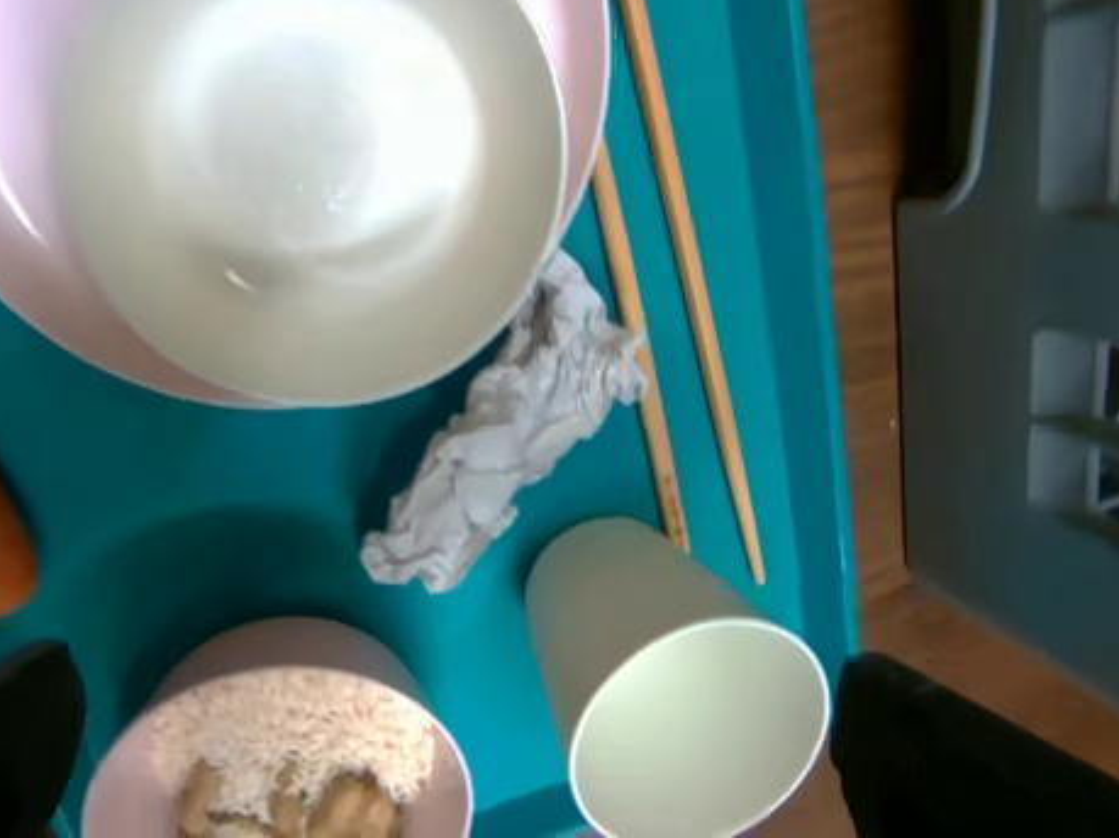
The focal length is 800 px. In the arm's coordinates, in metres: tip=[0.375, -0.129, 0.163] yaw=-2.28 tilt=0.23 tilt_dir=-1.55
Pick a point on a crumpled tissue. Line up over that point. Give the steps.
Crumpled tissue: at (496, 437)
Spot straight below the gripper: (381, 401)
Offset right in the image ≈ 0.033 m
Offset up in the image ≈ -0.015 m
Image right, in the arm's axes = (cos(yaw), sin(yaw)) = (cos(-2.28), sin(-2.28)) = (-0.651, -0.759)
Image up, in the arm's axes = (-sin(yaw), cos(yaw)) = (0.759, -0.651)
Move = offset right × image right + offset up × image up = 0.033 × (-0.651, -0.759) + (-0.015) × (0.759, -0.651) = (-0.033, -0.015) m
Target = tip + move = (0.375, -0.129) + (-0.033, -0.015) = (0.342, -0.144) m
Distance to move = √((-0.033)² + (-0.015)²) = 0.036 m
Lined up before moving (within 0.02 m)? 0.036 ≥ 0.02, so no
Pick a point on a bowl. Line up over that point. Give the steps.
Bowl: at (298, 181)
Spot straight below the gripper: (381, 401)
Offset right in the image ≈ -0.019 m
Offset up in the image ≈ 0.052 m
Image right, in the arm's axes = (cos(yaw), sin(yaw)) = (cos(-2.28), sin(-2.28)) = (-0.651, -0.759)
Image up, in the arm's axes = (-sin(yaw), cos(yaw)) = (0.759, -0.651)
Move = offset right × image right + offset up × image up = -0.019 × (-0.651, -0.759) + 0.052 × (0.759, -0.651) = (0.052, -0.019) m
Target = tip + move = (0.375, -0.129) + (0.052, -0.019) = (0.427, -0.148) m
Distance to move = √(0.052² + (-0.019)²) = 0.055 m
Lined up before moving (within 0.02 m)? 0.055 ≥ 0.02, so no
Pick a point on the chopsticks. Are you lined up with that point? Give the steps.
Chopsticks: at (688, 278)
Spot straight below the gripper: (381, 401)
Offset right in the image ≈ 0.104 m
Offset up in the image ≈ 0.022 m
Image right, in the arm's axes = (cos(yaw), sin(yaw)) = (cos(-2.28), sin(-2.28)) = (-0.651, -0.759)
Image up, in the arm's axes = (-sin(yaw), cos(yaw)) = (0.759, -0.651)
Move = offset right × image right + offset up × image up = 0.104 × (-0.651, -0.759) + 0.022 × (0.759, -0.651) = (-0.051, -0.093) m
Target = tip + move = (0.375, -0.129) + (-0.051, -0.093) = (0.324, -0.222) m
Distance to move = √((-0.051)² + (-0.093)²) = 0.106 m
Lined up (within 0.02 m)? 0.106 ≥ 0.02, so no
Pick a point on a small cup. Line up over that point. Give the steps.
Small cup: at (691, 690)
Spot straight below the gripper: (381, 401)
Offset right in the image ≈ 0.098 m
Offset up in the image ≈ -0.105 m
Image right, in the arm's axes = (cos(yaw), sin(yaw)) = (cos(-2.28), sin(-2.28)) = (-0.651, -0.759)
Image up, in the arm's axes = (-sin(yaw), cos(yaw)) = (0.759, -0.651)
Move = offset right × image right + offset up × image up = 0.098 × (-0.651, -0.759) + (-0.105) × (0.759, -0.651) = (-0.143, -0.006) m
Target = tip + move = (0.375, -0.129) + (-0.143, -0.006) = (0.232, -0.135) m
Distance to move = √((-0.143)² + (-0.006)²) = 0.143 m
Lined up before moving (within 0.02 m)? 0.143 ≥ 0.02, so no
